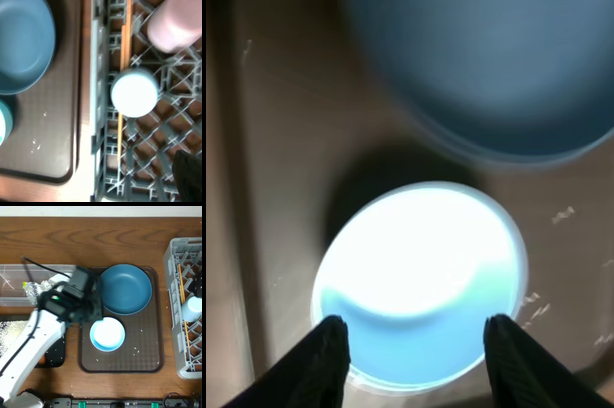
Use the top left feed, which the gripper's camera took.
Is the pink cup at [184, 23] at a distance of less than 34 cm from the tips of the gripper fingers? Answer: Yes
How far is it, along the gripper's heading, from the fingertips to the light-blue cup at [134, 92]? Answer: Approx. 0.141 m
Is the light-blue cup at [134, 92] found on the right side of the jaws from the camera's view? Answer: Yes
